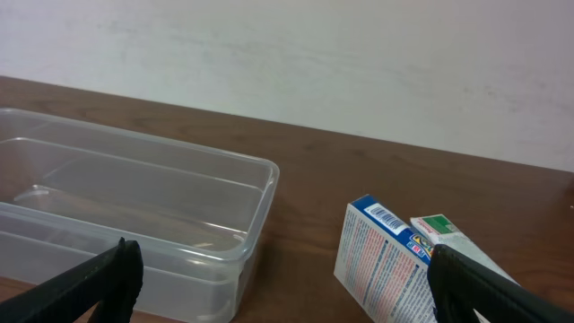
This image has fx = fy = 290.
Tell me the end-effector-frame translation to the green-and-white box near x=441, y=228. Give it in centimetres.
17.9 centimetres right / 13.8 centimetres down / 19.9 centimetres forward
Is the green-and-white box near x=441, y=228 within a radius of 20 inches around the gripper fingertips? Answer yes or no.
Yes
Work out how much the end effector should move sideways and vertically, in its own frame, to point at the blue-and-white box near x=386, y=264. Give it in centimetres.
7.7 centimetres right / 9.3 centimetres down
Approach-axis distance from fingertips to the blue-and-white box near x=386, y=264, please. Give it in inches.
3.9 inches
